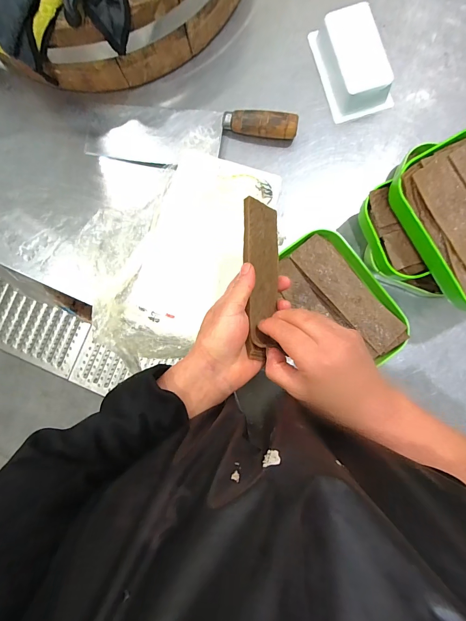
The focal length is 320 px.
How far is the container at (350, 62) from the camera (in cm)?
44.8
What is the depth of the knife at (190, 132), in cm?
45.8
